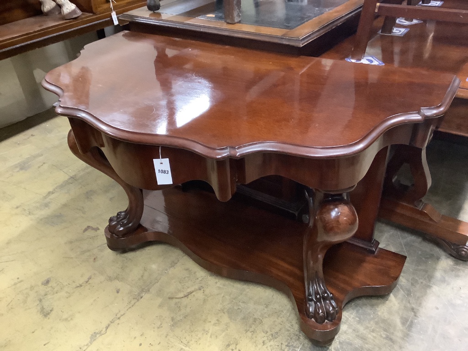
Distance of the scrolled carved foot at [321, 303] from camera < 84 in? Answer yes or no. yes
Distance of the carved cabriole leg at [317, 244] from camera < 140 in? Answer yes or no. yes
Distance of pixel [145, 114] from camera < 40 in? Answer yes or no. no
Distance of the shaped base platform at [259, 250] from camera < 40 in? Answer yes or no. no
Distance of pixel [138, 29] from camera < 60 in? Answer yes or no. no
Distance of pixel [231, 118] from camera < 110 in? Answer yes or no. yes
